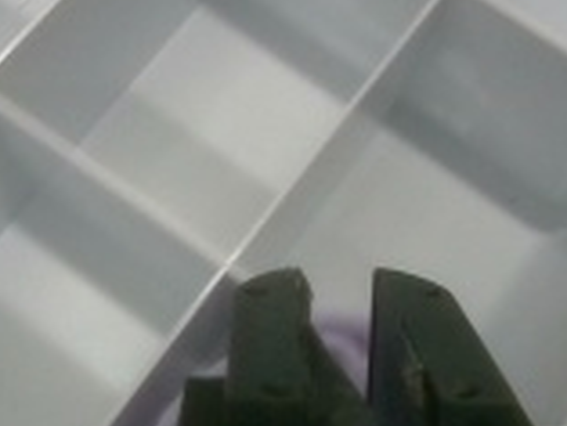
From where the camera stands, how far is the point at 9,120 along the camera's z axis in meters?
0.156

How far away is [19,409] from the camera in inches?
7.38

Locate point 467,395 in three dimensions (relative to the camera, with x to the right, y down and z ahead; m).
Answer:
(0.019, 0.019, 0.080)

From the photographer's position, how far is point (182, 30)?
0.727ft

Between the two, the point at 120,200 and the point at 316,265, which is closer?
the point at 120,200

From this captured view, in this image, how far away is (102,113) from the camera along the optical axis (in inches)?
8.35

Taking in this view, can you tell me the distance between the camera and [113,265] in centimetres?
19.9

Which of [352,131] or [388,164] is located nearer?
[352,131]

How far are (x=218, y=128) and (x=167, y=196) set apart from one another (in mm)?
24

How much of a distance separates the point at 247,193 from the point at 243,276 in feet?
0.180

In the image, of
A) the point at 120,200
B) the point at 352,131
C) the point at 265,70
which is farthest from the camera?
the point at 265,70

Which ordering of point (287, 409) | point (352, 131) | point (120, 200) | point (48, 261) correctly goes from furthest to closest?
point (48, 261) > point (352, 131) > point (120, 200) > point (287, 409)

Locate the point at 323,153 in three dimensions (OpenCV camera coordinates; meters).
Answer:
(0.008, -0.012, 0.164)

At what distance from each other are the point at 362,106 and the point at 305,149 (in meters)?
0.044

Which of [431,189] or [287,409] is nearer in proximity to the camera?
[287,409]

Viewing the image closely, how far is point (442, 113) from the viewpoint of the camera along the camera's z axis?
21.1 cm

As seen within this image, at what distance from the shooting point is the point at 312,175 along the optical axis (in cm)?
16.8

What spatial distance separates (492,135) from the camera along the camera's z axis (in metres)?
0.204

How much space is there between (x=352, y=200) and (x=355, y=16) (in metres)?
0.046

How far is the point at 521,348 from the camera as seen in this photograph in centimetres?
19.4

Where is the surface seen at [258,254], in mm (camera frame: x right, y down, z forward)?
(-5, 9, 167)

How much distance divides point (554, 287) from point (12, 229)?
0.139 m

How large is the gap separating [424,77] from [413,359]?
129mm
